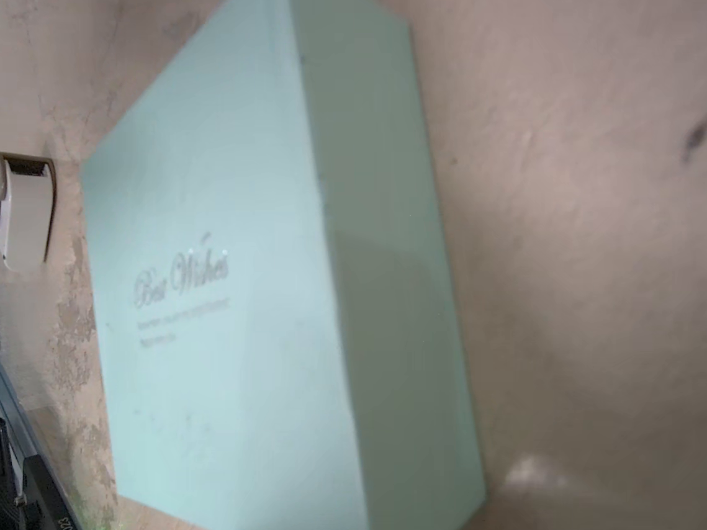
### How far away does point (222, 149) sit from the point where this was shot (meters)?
Close to 0.076 m.

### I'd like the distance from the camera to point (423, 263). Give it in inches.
Approximately 3.1 in.

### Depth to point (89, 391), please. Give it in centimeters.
21.4 cm, roughly.

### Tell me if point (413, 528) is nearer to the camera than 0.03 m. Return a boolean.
false

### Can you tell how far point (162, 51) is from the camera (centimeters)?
Close to 15.5 cm.

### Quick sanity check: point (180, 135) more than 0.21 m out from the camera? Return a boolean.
false

